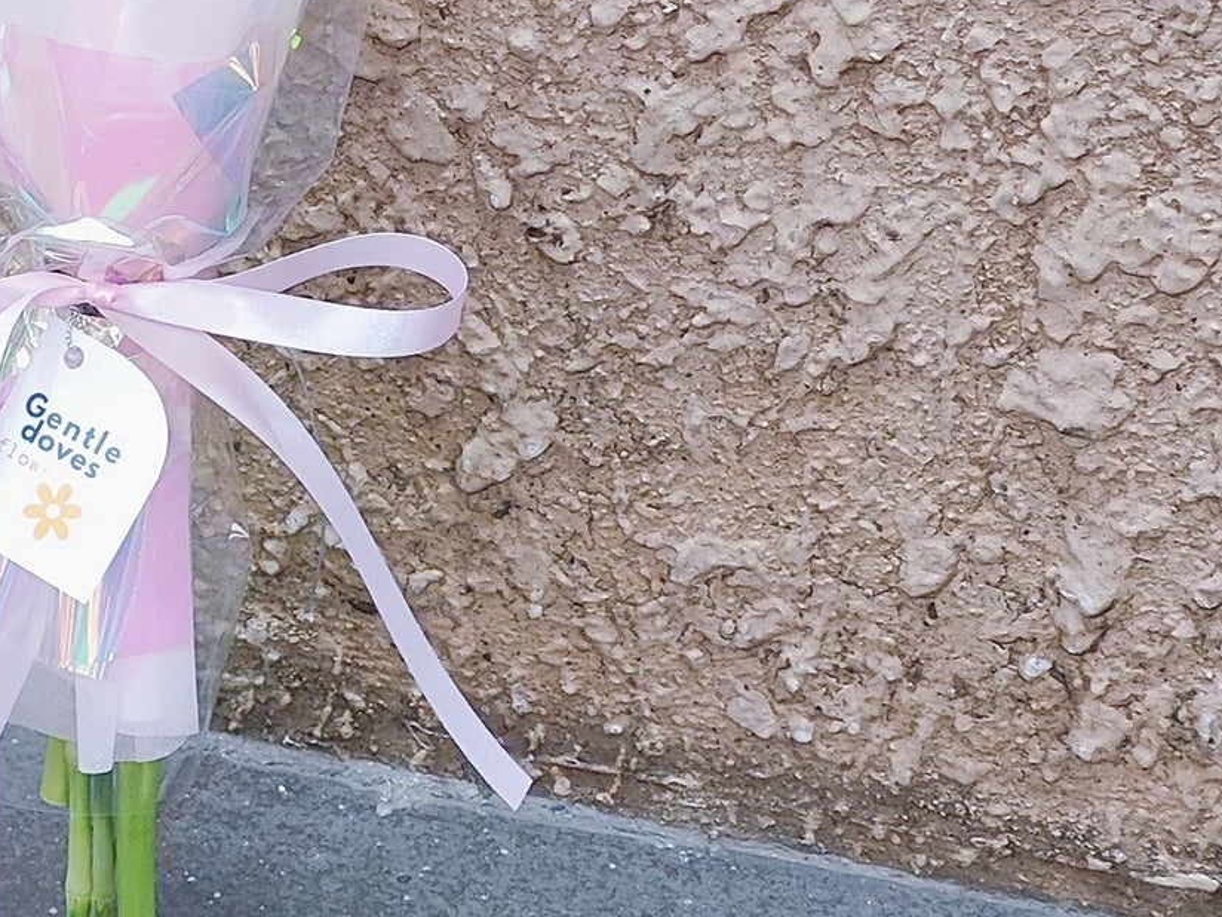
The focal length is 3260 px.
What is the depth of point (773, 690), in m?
0.896
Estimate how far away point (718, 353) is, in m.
0.875
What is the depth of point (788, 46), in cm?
84.5
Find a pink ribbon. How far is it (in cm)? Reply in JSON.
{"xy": [224, 383], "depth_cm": 77.2}
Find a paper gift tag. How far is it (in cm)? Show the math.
Pixel: (71, 457)
Edges: (57, 588), (86, 333)
Span in the image = √((86 − 57)² + (588 − 333)²) = 257 px
Actual span ≈ 6.0 cm
Distance = focal length × actual span / span in the image = 3260 × 6.0 / 257 = 76.1 cm
